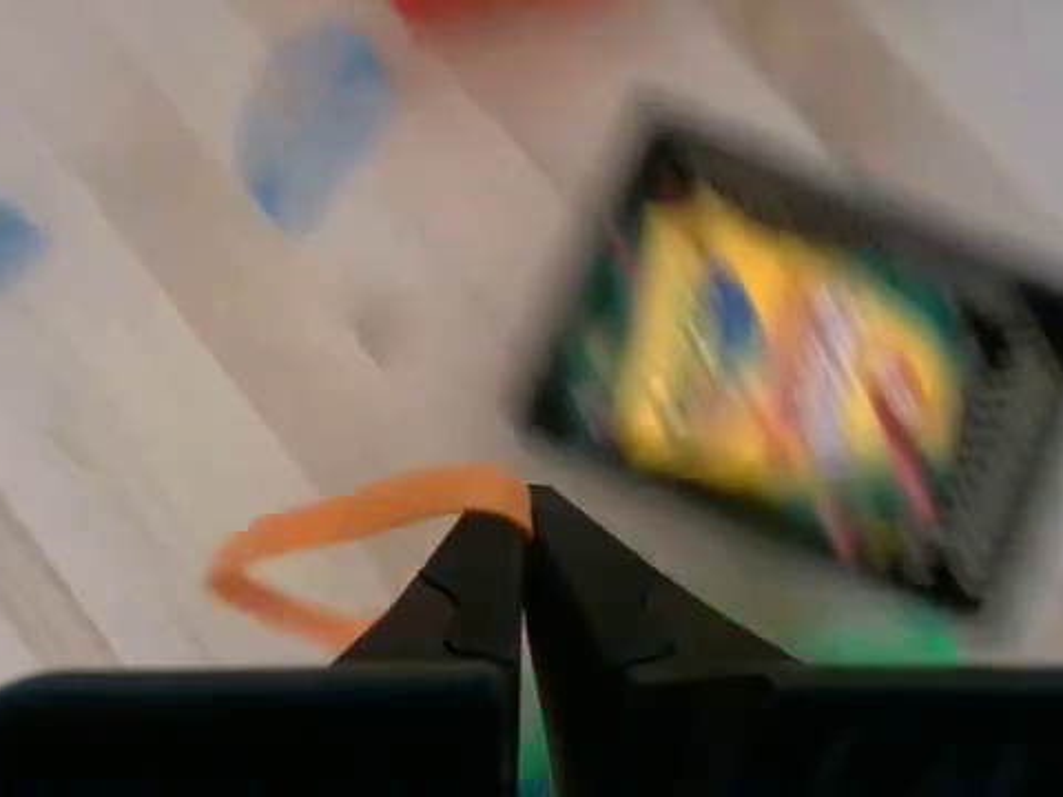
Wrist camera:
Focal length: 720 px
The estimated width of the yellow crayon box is 102 millimeters.
